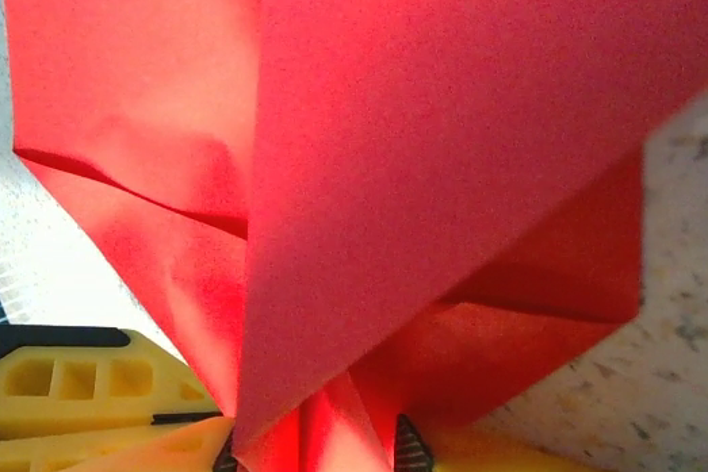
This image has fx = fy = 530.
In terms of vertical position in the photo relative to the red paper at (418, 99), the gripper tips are further down.
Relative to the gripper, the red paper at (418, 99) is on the right.
